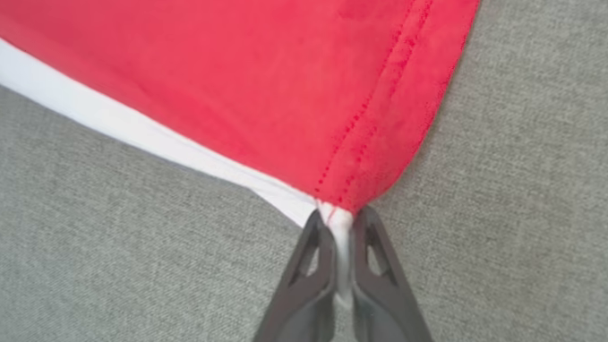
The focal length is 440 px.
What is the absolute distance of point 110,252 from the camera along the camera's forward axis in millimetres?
157

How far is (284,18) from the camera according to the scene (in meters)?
0.141

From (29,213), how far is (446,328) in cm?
15.4

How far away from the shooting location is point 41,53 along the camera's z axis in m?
0.169

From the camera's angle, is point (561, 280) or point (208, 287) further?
point (208, 287)

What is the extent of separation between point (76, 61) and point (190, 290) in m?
0.090

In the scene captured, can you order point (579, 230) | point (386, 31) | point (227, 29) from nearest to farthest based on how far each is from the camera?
point (579, 230) → point (386, 31) → point (227, 29)

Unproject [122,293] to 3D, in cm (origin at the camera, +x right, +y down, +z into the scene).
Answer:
(-6.0, 4.1, 15.4)

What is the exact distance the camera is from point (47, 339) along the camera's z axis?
17.0 cm

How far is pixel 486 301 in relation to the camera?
10.9 centimetres

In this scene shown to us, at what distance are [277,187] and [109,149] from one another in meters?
0.069

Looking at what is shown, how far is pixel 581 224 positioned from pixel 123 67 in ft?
0.492

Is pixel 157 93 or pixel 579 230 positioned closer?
pixel 579 230

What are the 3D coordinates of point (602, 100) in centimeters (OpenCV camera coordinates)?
(7.7, -1.8, 10.6)

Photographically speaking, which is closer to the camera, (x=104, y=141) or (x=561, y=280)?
(x=561, y=280)

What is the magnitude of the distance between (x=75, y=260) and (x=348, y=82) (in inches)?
4.51

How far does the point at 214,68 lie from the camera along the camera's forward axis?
0.480 ft

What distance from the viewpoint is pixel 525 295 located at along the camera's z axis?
106 mm

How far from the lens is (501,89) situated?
0.377ft

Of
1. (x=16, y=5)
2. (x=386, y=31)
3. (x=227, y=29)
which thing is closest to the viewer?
(x=386, y=31)

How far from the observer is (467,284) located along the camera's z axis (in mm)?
112

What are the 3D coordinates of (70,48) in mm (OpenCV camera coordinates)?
(-82, -43, 166)

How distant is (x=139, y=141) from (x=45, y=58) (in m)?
0.051
